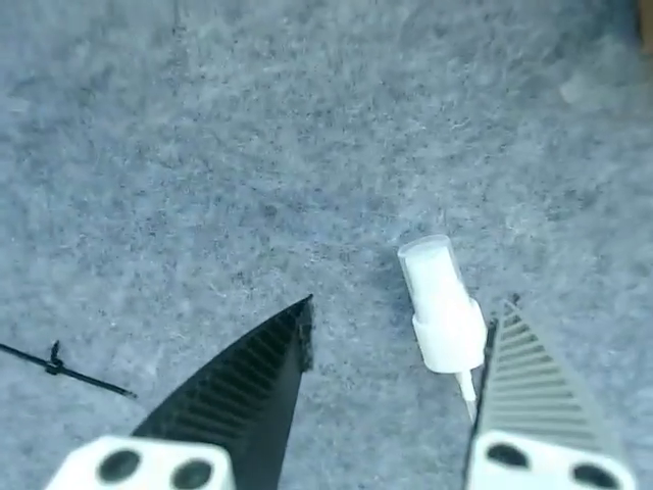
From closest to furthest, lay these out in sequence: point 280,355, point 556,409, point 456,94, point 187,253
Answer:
1. point 556,409
2. point 280,355
3. point 456,94
4. point 187,253

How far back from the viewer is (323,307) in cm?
16.4

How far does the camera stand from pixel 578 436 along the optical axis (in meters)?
0.079

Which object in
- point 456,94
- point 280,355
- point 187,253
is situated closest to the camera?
point 280,355

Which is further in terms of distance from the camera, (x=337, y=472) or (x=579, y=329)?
(x=337, y=472)

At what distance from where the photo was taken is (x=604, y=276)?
0.153 metres

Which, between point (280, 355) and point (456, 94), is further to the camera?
point (456, 94)

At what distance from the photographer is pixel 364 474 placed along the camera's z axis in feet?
0.595

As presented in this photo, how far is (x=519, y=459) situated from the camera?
75 millimetres

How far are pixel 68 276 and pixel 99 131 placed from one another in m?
0.054

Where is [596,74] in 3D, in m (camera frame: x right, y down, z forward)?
(0.081, -0.051, 0.138)

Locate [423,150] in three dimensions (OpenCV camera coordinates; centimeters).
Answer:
(3.1, -3.0, 14.7)

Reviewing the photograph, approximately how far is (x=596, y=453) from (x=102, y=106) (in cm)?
16.0

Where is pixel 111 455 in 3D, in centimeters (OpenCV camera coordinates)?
(-3.5, 3.4, 7.5)

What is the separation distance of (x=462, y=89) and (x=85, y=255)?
140mm

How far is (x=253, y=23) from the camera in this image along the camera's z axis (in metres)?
0.141

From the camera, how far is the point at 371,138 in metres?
0.148

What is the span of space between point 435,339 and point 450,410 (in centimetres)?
4.3

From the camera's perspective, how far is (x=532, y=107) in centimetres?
14.1

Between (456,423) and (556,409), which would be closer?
(556,409)

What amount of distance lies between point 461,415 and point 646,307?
0.073 meters

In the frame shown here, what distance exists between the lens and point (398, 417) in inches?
6.84

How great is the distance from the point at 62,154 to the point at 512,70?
14.7 centimetres
